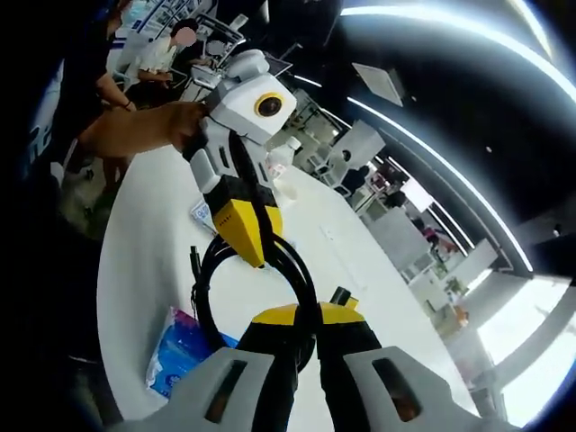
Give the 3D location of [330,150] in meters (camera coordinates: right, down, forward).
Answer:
(0.461, -1.340, 3.560)

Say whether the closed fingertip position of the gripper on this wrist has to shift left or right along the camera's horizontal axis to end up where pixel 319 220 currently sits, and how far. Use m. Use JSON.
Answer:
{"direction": "right", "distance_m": 0.035}

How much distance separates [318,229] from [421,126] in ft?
13.232

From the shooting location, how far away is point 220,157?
0.133m

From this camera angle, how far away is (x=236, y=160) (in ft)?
0.551

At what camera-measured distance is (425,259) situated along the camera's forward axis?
7.491 feet

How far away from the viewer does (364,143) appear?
480.5 cm

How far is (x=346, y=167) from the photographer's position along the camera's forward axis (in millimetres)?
3125

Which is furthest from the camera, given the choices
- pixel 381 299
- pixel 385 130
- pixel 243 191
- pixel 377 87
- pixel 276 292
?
pixel 385 130

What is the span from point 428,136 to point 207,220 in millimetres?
4442

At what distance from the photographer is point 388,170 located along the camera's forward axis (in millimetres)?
3728

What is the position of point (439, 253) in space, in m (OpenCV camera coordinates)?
(3.654, 0.938, 4.315)

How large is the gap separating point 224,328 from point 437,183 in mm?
5520

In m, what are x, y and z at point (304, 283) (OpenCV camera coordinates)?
(-0.002, 0.044, 0.126)

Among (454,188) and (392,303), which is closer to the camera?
(392,303)

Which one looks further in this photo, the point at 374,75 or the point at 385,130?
the point at 385,130

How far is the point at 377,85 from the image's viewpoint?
9.384 feet

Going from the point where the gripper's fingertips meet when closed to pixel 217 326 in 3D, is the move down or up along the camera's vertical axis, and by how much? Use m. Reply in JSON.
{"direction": "down", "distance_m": 0.075}

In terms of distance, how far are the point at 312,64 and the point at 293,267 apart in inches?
232.02

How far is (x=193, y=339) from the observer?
0.440 feet

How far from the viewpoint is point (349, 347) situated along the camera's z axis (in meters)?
0.061

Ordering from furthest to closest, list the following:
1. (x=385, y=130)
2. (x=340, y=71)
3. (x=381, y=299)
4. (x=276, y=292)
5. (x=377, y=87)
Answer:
(x=385, y=130)
(x=340, y=71)
(x=377, y=87)
(x=381, y=299)
(x=276, y=292)

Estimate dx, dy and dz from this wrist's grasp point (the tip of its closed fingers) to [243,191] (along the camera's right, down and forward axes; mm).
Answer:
(-58, -76, 7)

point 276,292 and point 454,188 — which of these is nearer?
point 276,292

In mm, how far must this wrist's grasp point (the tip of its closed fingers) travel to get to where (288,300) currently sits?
203

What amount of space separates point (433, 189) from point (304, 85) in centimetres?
475.7

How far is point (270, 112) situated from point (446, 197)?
547.3 centimetres
